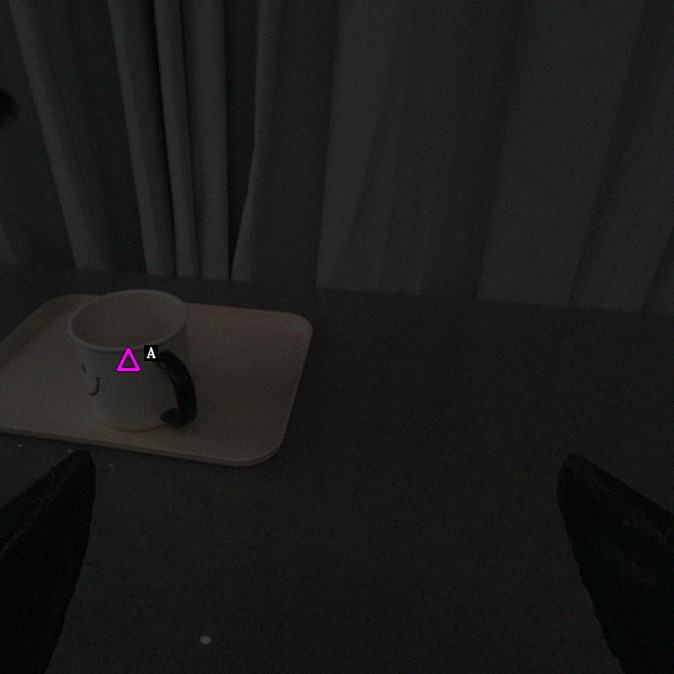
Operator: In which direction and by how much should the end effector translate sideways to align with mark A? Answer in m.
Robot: Left by 0.124 m
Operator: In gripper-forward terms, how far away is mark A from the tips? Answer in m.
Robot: About 0.283 m
